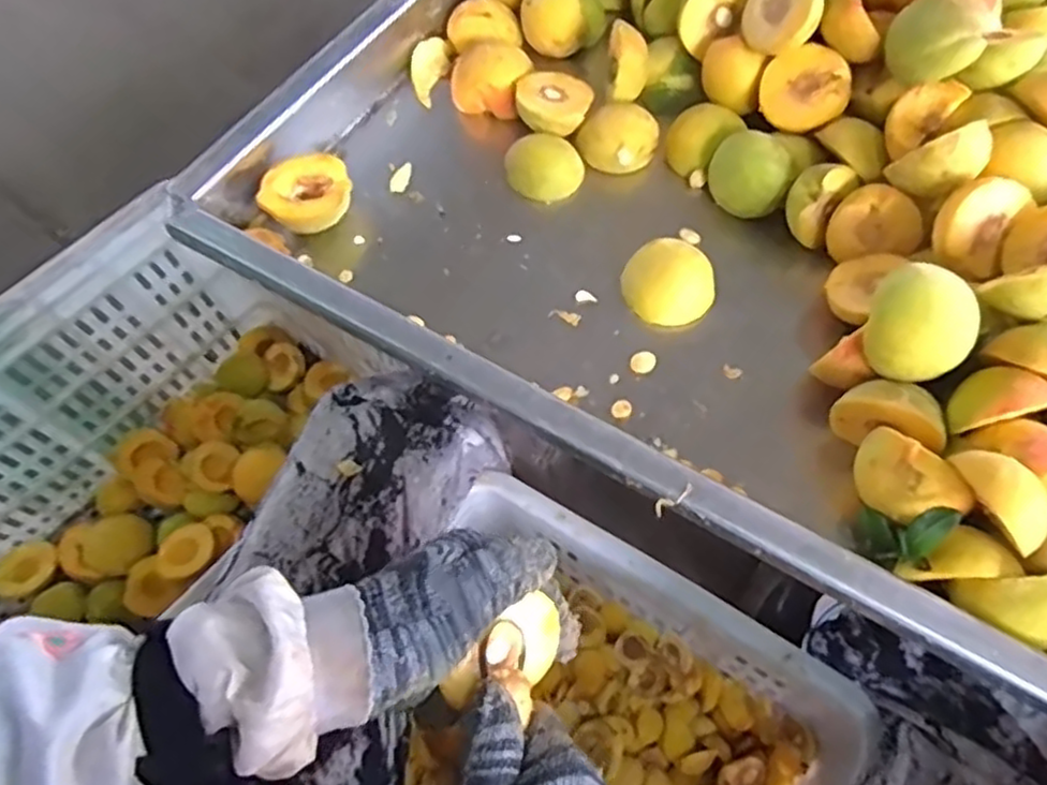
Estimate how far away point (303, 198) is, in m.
0.510
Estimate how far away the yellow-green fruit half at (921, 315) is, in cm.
40.4
